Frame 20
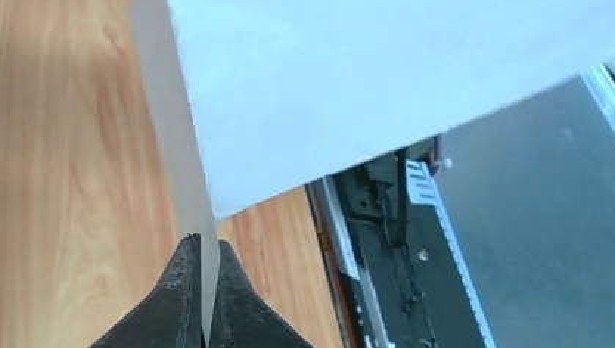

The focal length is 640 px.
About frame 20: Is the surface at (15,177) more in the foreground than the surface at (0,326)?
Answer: nope
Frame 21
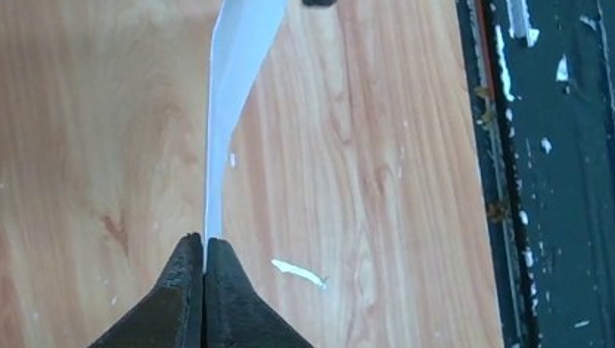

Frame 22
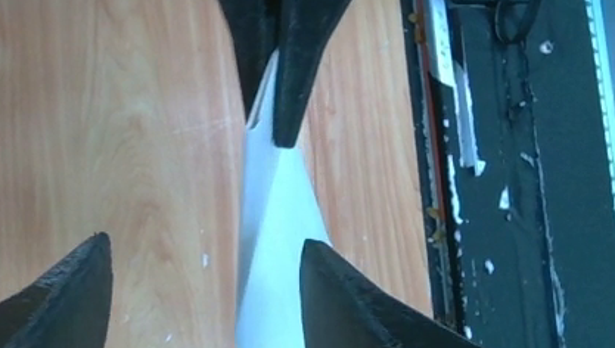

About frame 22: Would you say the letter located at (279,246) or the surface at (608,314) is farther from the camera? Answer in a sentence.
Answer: Of the letter located at (279,246) and the surface at (608,314), the more remote from the camera is the surface at (608,314).
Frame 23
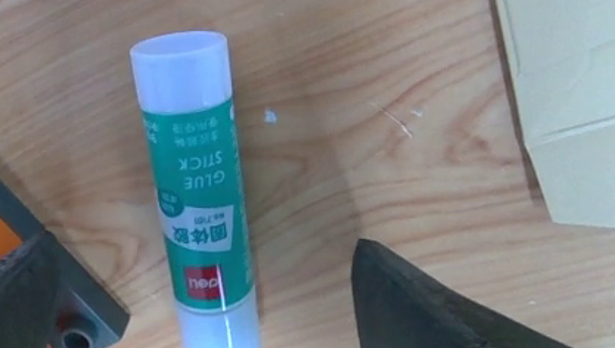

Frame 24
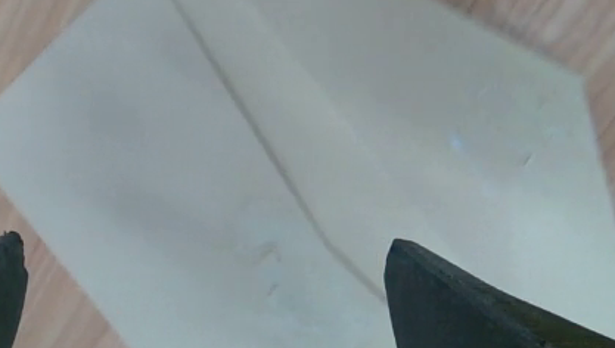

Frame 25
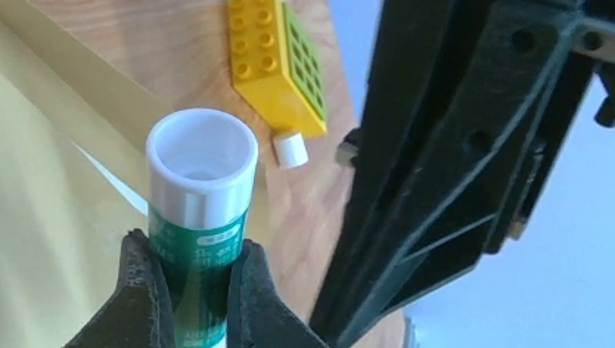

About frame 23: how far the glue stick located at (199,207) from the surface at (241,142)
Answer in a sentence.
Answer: The vector from the glue stick located at (199,207) to the surface at (241,142) has a length of 2.1 centimeters.
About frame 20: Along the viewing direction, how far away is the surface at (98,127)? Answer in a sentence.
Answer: Seen from the camera, the surface at (98,127) lies at a depth of 43.0 centimeters.
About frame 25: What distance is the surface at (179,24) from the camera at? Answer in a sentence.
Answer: The distance from the camera to the surface at (179,24) is 32.2 centimeters.
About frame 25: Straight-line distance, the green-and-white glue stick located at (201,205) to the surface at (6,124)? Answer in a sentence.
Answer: Taking depth into account, the green-and-white glue stick located at (201,205) and the surface at (6,124) are 10.4 centimeters apart.
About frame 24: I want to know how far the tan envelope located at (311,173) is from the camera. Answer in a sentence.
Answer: The tan envelope located at (311,173) has a depth from the camera of 20.8 centimeters.
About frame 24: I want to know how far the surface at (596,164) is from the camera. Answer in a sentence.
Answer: Relative to the camera, the surface at (596,164) sits at a depth of 20.1 centimeters.
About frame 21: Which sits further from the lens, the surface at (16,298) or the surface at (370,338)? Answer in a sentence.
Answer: Seen from the camera, of the surface at (370,338) and the surface at (16,298) the further one is the surface at (370,338).
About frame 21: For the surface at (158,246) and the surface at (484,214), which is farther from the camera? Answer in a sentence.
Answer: Of the pair the surface at (158,246) and the surface at (484,214), the one farther out is the surface at (484,214).
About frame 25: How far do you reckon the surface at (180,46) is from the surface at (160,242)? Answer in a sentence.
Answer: The actual distance between the surface at (180,46) and the surface at (160,242) is close to 21.6 centimeters.
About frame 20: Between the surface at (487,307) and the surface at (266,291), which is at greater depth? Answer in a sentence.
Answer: Given the surface at (487,307) and the surface at (266,291), the farther one from the lens is the surface at (487,307).
